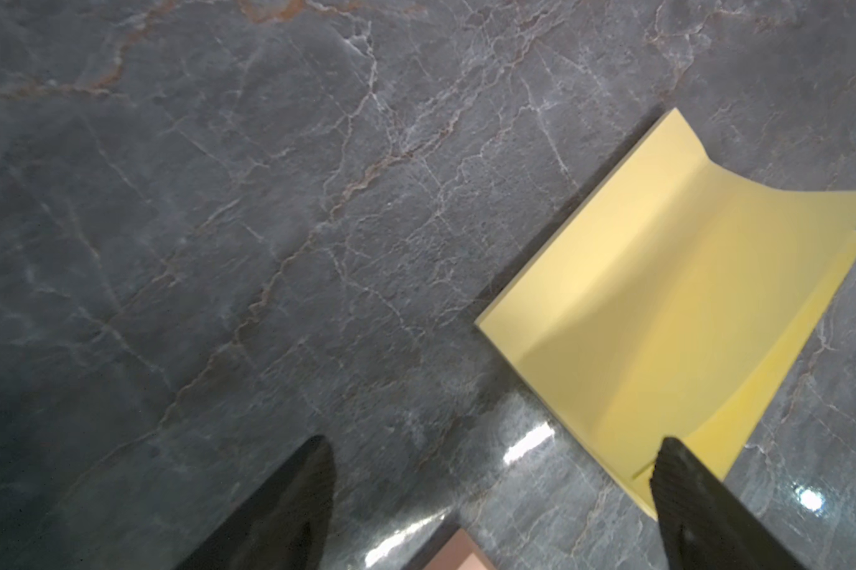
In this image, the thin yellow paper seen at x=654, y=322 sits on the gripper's right.
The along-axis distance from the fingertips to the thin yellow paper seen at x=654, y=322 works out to 1.6 inches.
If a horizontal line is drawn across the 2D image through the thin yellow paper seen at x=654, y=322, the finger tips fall below it.
